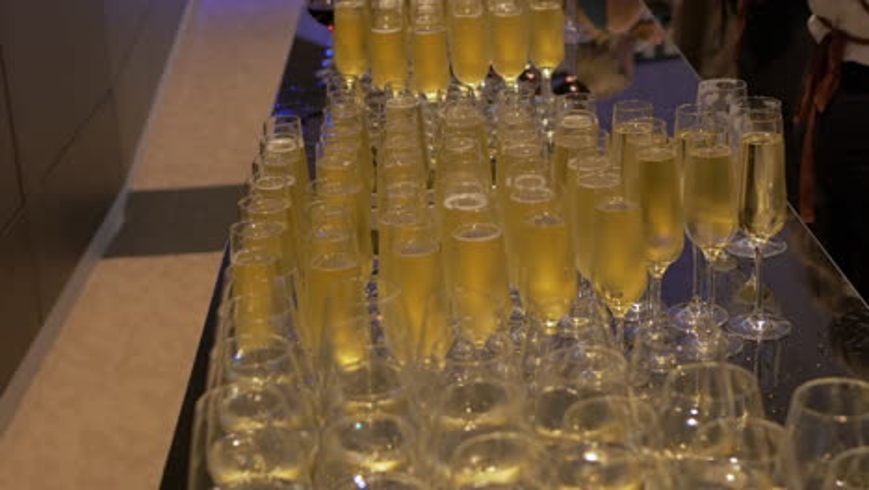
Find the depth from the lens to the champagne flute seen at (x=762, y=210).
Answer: Looks like 1.77 m.
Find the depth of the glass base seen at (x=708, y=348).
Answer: Looks like 1.64 m.
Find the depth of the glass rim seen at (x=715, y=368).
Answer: Looks like 1.38 m.
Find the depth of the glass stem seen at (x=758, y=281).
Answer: Looks like 1.82 m.
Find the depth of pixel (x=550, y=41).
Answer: Looks like 2.37 m.
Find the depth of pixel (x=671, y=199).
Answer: Looks like 1.73 m.
